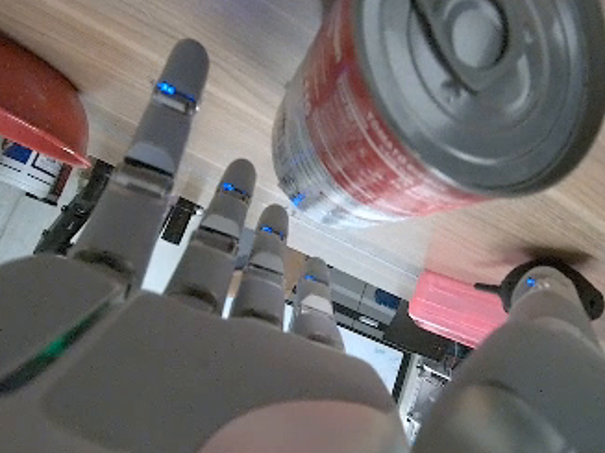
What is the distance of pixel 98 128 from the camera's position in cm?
51.5

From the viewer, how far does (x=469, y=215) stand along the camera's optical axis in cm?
28.8

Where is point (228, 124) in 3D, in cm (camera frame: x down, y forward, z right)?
(-7.2, 32.0, -5.6)

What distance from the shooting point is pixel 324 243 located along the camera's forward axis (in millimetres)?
624

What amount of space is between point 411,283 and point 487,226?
14.22 inches

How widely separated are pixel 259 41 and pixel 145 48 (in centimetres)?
9.9

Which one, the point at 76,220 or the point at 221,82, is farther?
the point at 76,220

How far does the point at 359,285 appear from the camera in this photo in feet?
8.83

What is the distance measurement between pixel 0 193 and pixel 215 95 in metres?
1.45

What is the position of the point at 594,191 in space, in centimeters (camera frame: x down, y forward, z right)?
(-1.6, 19.4, 14.7)

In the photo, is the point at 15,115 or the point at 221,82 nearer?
the point at 221,82

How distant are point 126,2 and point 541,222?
26.6cm

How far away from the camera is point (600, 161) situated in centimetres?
17.1

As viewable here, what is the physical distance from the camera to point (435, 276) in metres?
0.50

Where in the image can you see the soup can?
(443, 60)

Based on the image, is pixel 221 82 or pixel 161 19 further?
pixel 221 82

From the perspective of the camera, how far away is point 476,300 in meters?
0.47

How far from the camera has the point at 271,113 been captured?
0.27 metres
